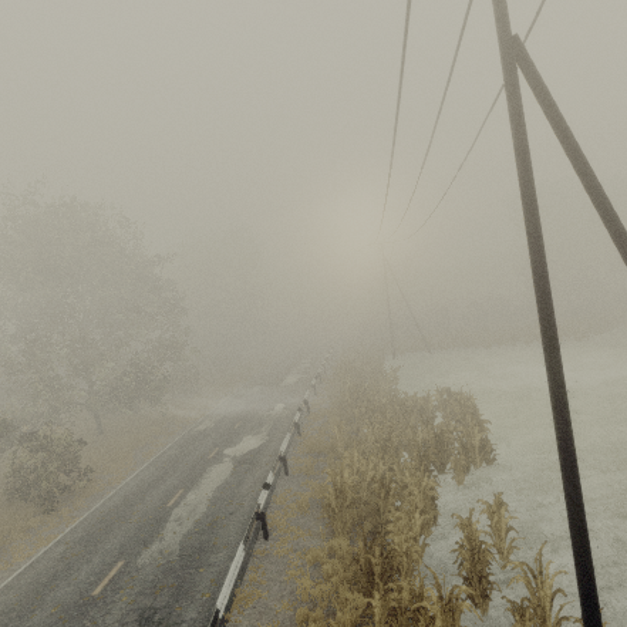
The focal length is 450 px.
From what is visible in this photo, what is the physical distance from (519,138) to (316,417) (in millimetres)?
22488

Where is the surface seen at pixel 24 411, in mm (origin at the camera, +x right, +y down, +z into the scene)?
(-17879, 6083, 29129)

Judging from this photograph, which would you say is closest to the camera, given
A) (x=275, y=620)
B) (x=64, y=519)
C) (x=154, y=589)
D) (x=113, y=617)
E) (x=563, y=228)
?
(x=275, y=620)

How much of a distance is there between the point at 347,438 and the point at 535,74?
17.7m

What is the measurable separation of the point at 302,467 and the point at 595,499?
10253mm

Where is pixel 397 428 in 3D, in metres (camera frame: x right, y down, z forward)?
(3.68, 5.01, 19.88)

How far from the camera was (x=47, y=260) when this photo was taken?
27.6m

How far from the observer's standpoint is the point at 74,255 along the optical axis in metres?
30.5

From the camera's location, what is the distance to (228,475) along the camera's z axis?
19625 millimetres

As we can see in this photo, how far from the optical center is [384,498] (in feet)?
42.7

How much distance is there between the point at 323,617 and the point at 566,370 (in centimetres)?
2683

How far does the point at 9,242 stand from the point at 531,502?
105ft

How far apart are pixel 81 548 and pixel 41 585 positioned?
1901mm

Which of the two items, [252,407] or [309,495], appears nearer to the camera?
[309,495]

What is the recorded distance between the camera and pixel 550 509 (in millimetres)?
13578

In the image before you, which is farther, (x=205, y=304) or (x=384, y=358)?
(x=205, y=304)

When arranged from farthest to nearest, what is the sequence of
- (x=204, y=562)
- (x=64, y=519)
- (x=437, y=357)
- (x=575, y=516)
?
(x=437, y=357) > (x=64, y=519) > (x=204, y=562) > (x=575, y=516)

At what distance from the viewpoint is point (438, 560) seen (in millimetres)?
11993

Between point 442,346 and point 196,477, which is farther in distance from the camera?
point 442,346
